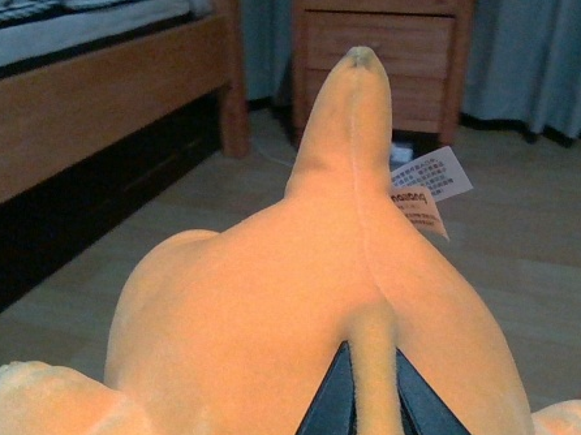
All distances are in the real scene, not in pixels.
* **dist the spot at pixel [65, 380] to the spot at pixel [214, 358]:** 0.040 meters
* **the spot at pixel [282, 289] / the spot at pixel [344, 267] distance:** 0.017 meters
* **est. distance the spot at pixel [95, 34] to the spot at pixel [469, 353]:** 1.015 meters
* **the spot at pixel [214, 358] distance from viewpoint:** 0.116 meters
